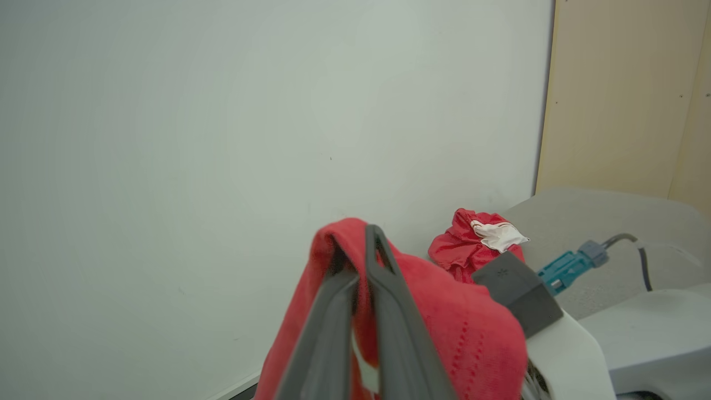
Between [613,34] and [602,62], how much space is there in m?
0.12

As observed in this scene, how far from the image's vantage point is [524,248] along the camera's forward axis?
2.111 feet

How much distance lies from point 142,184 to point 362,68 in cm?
59.4

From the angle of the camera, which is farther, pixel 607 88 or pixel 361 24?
pixel 607 88

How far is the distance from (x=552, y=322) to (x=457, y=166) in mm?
1031

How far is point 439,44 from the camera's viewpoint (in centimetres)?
89.4

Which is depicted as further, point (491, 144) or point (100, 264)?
point (491, 144)

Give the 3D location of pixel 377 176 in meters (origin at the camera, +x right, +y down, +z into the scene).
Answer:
(0.064, -0.112, 0.847)

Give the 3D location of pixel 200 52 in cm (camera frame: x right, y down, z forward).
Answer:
(-30.4, -31.2, 51.2)

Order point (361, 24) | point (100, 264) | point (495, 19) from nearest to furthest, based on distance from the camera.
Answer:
point (100, 264), point (361, 24), point (495, 19)

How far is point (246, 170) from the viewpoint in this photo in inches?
24.02

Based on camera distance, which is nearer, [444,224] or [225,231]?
[225,231]

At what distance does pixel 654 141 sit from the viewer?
1.08m

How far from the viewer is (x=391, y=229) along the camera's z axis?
93.3 centimetres

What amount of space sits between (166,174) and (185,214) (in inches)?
3.43

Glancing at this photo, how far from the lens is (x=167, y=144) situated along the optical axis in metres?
0.51

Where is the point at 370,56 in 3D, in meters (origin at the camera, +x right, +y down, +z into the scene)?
(0.037, -0.434, 0.745)

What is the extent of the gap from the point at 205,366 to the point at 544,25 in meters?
1.97

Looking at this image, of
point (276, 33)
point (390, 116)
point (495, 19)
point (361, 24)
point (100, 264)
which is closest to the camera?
point (100, 264)

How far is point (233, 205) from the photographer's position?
609 mm

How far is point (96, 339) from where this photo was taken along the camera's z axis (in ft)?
1.62

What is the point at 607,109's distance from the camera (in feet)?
3.92

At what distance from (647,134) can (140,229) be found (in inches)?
71.28
